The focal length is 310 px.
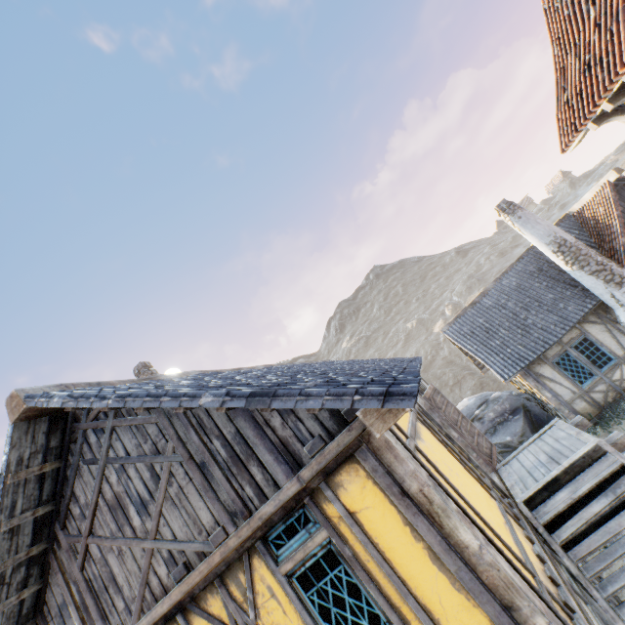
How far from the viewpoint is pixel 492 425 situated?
14.0 meters

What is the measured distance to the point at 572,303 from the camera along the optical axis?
39.7 feet

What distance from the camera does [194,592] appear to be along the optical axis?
12.1ft

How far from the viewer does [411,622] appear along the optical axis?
9.77 ft

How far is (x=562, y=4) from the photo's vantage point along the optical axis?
5980 millimetres

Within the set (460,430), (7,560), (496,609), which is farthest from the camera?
(460,430)

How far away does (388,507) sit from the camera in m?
3.16

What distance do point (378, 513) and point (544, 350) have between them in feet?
38.9

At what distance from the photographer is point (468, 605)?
9.34 feet

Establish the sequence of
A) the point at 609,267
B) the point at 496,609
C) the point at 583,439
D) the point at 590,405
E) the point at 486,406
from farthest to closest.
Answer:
the point at 486,406, the point at 590,405, the point at 609,267, the point at 583,439, the point at 496,609

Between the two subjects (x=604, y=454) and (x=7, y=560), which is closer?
(x=7, y=560)

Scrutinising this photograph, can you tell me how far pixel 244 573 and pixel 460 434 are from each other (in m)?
5.79

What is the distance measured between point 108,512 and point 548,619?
4.80 metres

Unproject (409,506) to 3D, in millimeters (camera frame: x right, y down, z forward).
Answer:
(953, 1901, 3064)

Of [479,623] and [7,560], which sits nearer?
[479,623]

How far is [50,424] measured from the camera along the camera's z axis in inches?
163

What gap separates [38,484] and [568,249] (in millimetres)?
15502

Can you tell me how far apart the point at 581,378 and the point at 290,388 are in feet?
45.2

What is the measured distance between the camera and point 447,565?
9.53 feet

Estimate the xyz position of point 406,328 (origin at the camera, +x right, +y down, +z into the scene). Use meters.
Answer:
(22.54, 3.85, 74.75)

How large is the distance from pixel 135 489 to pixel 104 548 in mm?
871

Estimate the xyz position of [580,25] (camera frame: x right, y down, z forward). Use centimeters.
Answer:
(477, -511, 557)
